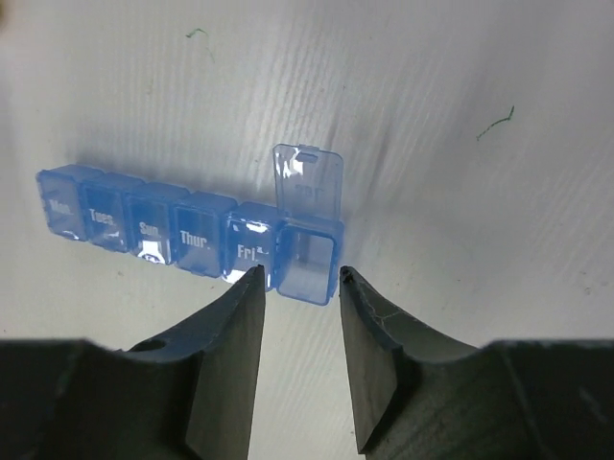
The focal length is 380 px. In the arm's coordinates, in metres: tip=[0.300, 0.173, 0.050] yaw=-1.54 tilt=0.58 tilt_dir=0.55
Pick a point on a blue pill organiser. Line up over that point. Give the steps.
Blue pill organiser: pixel (205, 234)
Going straight down, the gripper lands at: (316, 252)
Gap right in the image ≈ -0.056 m
Gap up in the image ≈ 0.002 m
Image right, in the arm's axes = (cos(yaw), sin(yaw)) = (cos(-1.54), sin(-1.54)) = (0.031, -1.000)
Image up, in the arm's axes = (-sin(yaw), cos(yaw)) = (1.000, 0.031)
Move = gap right × image right + gap up × image up = -0.056 × (0.031, -1.000) + 0.002 × (1.000, 0.031) = (0.000, 0.056) m
Target = tip + move = (0.300, 0.173) + (0.000, 0.056) = (0.300, 0.229) m
Length of the move = √(0.000² + 0.056²) = 0.056 m
Lined up already (within 0.02 m)? 0.056 ≥ 0.02, so no
